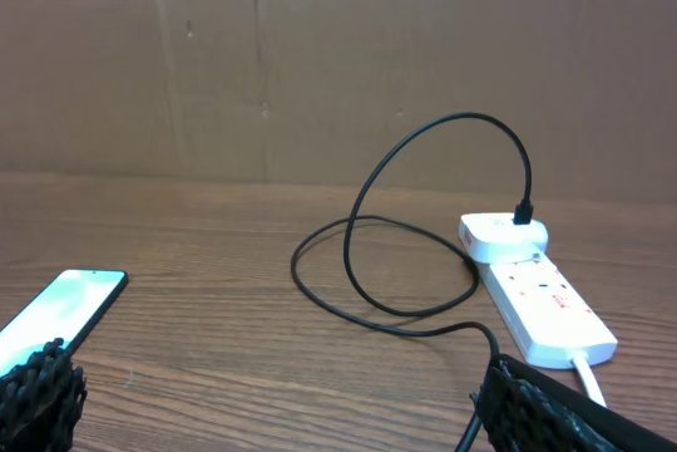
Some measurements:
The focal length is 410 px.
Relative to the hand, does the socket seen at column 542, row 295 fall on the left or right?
right

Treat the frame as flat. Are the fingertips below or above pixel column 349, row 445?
above

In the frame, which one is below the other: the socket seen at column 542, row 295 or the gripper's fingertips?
the gripper's fingertips

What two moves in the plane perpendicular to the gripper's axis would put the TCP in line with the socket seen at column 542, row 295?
right by 21.2 cm, down by 12.4 cm

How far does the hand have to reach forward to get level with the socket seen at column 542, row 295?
21.3 cm

